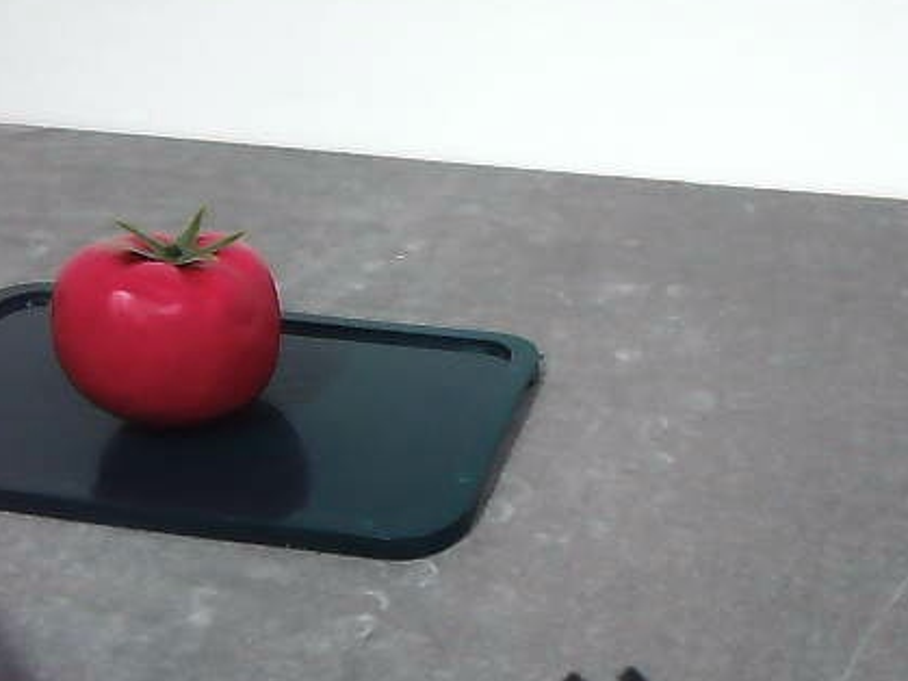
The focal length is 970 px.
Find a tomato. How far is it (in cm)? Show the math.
Position in the image: (163, 322)
Edges: (152, 234), (181, 423)
Apparent span = sqrt((181 - 152)^2 + (423 - 234)^2) = 191 px
True span ≈ 7.1 cm
Depth = focal length * true span / apparent span = 970 * 7.1 / 191 = 36.1 cm
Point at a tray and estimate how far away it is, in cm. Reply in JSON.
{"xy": [371, 450], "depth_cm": 37.5}
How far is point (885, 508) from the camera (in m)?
0.361
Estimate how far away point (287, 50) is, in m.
0.685
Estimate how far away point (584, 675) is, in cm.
28.4
